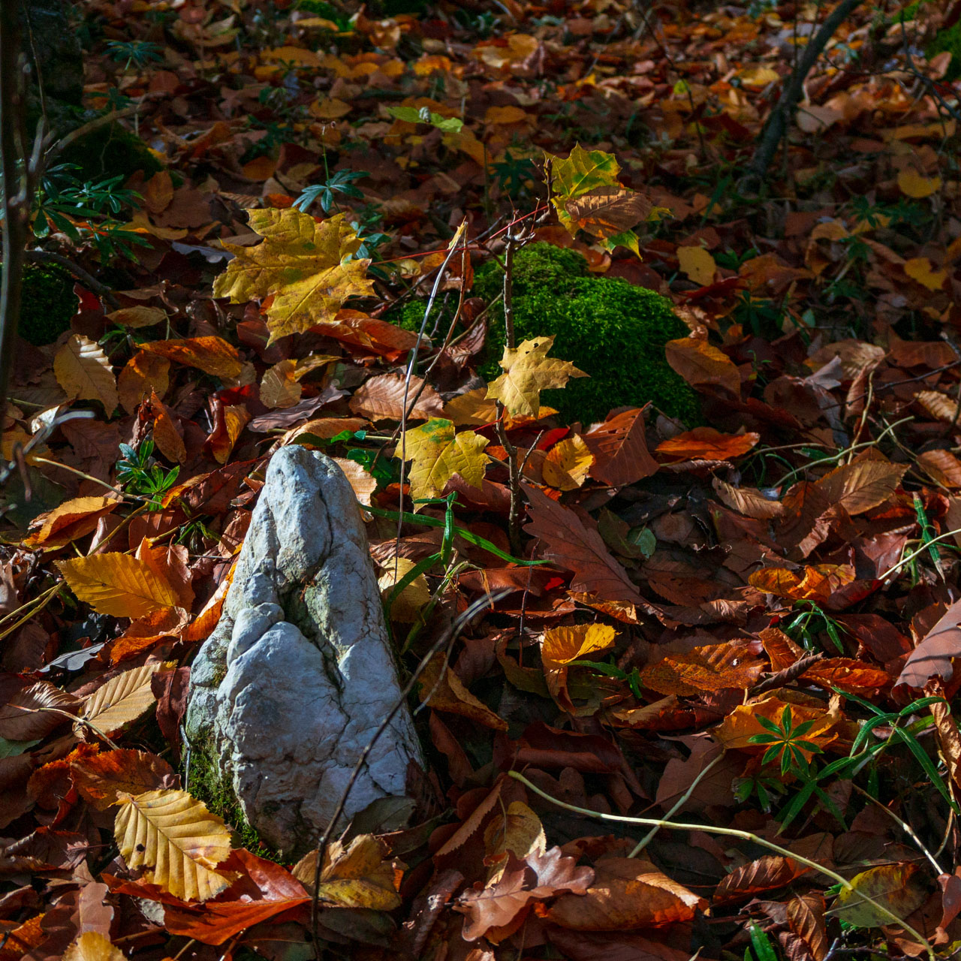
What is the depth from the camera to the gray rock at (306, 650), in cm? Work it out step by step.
Edges: (275, 452), (362, 807)
Real size across the view ~ 22.3 cm
Size in pixels = sqrt((362 - 275)**2 + (807 - 452)**2) = 366 px
Focal length ~ 1500 px
Distance = focal length * real size / size in pixels = 1500 * 22.3 / 366 = 91.4 cm
